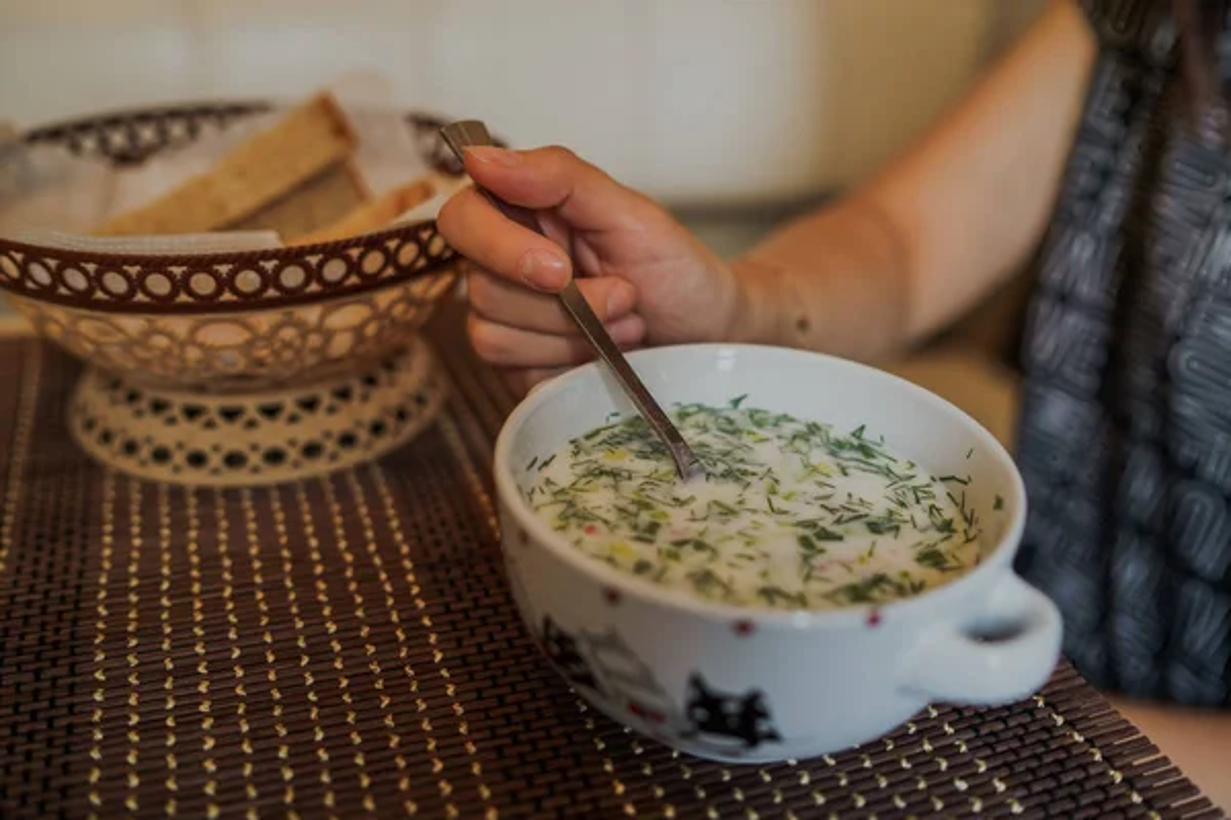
If I'm looking through this camera, how far away is the bowl rim?
The bowl rim has a depth from the camera of 45.4 centimeters.
Let me know the depth of the basket pedestal base.
The camera depth at the basket pedestal base is 64.2 centimeters.
As seen in the photo, which lies farther from the camera: the white ceramic bowl or the yogurt broth?
Checking the white ceramic bowl against the yogurt broth, the farther from the camera turns out to be the yogurt broth.
does the metal spoon sit closer to the lens than the bread slice at <249, 175> does
Write 1 for yes and 0 for no.
1
Can you tell how far the spot at pixel <903, 222> is from the camera?
The estimated depth of the spot at pixel <903, 222> from the camera is 83.4 centimeters.
Estimate the distance between the camera and the spot at pixel <1043, 441>.
The z-distance from the camera to the spot at pixel <1043, 441> is 81.9 centimeters.
The spot at pixel <52, 687>: less than 100 centimeters from camera? Write 1 for yes and 0 for no.
1
Can you tell if the spot at pixel <1067, 437> is more than 60 centimeters away from the camera? Write 1 for yes and 0 for no.
1
